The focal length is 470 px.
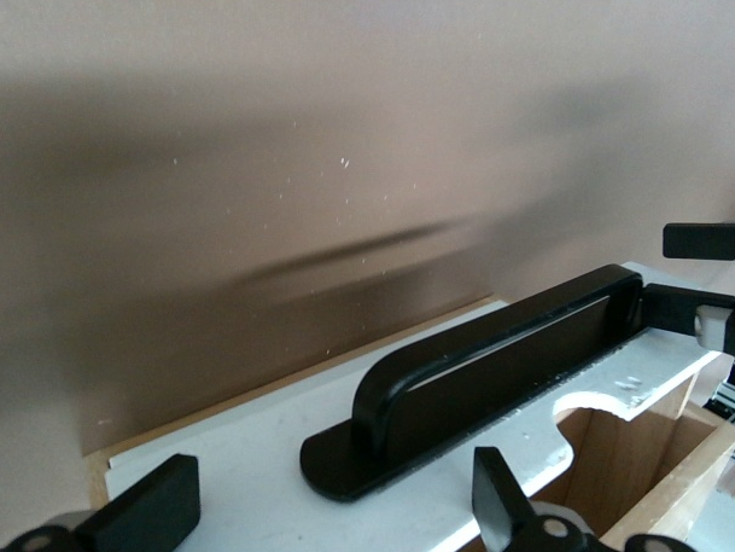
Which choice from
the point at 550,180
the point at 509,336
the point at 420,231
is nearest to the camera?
the point at 509,336

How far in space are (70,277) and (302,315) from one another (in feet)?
0.47

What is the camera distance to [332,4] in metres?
0.25

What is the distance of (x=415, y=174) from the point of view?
33.1 centimetres

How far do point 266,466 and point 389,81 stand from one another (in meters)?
0.23

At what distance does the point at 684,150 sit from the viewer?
1.891ft

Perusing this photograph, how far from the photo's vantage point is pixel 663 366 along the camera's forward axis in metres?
0.23

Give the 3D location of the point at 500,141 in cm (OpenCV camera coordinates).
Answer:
(10.4, -10.5, 36.9)

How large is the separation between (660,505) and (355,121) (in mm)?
277

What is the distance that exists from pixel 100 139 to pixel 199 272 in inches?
3.33

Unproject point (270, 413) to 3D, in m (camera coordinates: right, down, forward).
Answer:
(-0.041, 0.059, 0.198)

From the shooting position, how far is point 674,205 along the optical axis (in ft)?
2.05

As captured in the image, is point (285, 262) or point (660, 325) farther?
point (285, 262)

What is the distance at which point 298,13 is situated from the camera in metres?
0.24

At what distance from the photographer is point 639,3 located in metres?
0.40

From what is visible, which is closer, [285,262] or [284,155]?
[284,155]

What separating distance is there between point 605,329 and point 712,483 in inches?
6.20

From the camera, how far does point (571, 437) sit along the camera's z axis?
368 millimetres

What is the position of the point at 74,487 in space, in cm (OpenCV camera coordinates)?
(-17.2, 12.4, 26.9)

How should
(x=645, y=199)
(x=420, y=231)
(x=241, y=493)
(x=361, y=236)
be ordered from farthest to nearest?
(x=645, y=199) → (x=420, y=231) → (x=361, y=236) → (x=241, y=493)

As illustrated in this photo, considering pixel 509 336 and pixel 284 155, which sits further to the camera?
pixel 284 155

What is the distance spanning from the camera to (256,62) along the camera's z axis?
23.7 centimetres

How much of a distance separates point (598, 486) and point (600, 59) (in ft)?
1.18
